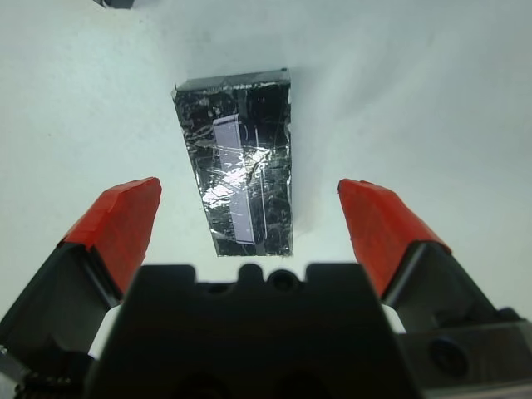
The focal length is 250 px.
- the lid span: 123 millimeters
- width (the lid): 59 millimeters
